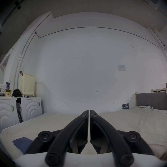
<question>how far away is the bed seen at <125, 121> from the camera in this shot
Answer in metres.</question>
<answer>0.546 m</answer>
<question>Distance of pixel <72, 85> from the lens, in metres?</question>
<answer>1.288 m</answer>
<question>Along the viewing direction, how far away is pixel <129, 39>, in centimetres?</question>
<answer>139.8 cm</answer>
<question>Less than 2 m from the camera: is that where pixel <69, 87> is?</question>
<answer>yes</answer>
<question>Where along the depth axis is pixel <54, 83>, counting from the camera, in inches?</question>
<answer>52.5 in</answer>
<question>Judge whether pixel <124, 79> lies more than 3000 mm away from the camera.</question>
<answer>no</answer>
